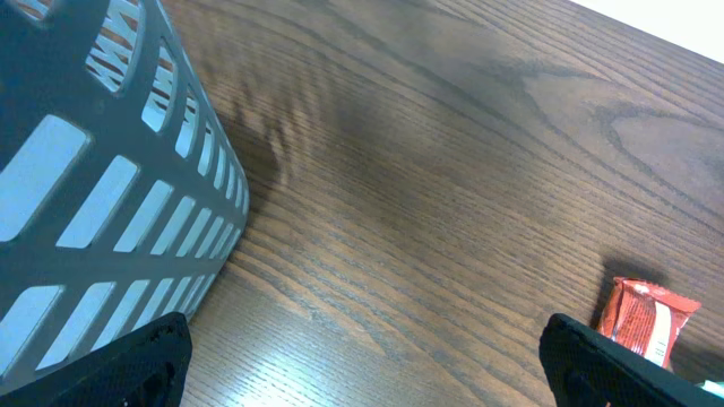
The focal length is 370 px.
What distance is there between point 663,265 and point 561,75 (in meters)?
0.175

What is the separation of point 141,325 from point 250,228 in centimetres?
11.6

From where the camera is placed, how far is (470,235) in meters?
0.283

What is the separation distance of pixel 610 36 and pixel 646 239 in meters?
0.183

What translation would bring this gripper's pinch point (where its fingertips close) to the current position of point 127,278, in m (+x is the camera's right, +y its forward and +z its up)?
(-0.087, 0.040, 0.006)

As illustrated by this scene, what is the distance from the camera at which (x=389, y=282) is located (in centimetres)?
27.2

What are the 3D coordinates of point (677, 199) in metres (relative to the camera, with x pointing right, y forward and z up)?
(0.256, 0.298, 0.004)

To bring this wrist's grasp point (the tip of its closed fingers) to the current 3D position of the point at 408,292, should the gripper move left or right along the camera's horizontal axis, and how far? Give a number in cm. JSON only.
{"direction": "right", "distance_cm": 3.4}

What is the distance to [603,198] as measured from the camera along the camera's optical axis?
0.295 metres

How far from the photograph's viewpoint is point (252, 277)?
10.52 inches

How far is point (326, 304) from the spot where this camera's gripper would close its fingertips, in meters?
0.178

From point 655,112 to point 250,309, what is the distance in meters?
0.370

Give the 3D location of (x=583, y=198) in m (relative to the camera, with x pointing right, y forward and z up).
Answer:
(0.177, 0.294, 0.005)

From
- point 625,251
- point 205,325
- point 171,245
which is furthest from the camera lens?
point 625,251

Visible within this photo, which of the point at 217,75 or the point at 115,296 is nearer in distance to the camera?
the point at 115,296

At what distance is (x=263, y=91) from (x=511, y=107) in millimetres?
206

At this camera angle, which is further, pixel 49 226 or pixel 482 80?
pixel 482 80

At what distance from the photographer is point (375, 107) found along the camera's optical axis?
30.0cm

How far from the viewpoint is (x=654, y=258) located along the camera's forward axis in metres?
0.287

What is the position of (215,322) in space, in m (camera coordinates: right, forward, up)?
(-0.105, 0.260, -0.084)

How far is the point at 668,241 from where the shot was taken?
290mm

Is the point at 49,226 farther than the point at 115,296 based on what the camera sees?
No

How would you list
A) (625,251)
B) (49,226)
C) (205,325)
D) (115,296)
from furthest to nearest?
(625,251) > (205,325) > (115,296) > (49,226)

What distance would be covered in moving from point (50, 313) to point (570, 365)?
0.448 feet

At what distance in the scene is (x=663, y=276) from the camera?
0.934 ft

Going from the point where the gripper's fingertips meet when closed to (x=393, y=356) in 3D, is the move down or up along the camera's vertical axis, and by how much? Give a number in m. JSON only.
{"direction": "down", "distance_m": 0.075}

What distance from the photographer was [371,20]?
1.040ft
